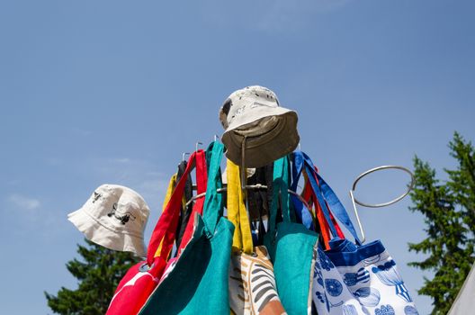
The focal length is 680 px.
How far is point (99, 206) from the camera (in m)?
2.537
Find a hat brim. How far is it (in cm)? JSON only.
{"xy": [106, 234], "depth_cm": 246.7}
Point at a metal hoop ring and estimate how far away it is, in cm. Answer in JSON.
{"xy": [379, 169], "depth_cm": 220.0}
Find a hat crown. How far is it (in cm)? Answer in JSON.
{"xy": [118, 209], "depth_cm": 254.9}
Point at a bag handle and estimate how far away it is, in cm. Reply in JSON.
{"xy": [170, 217], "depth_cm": 211.0}
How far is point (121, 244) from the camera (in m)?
2.475
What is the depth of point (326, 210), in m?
2.198
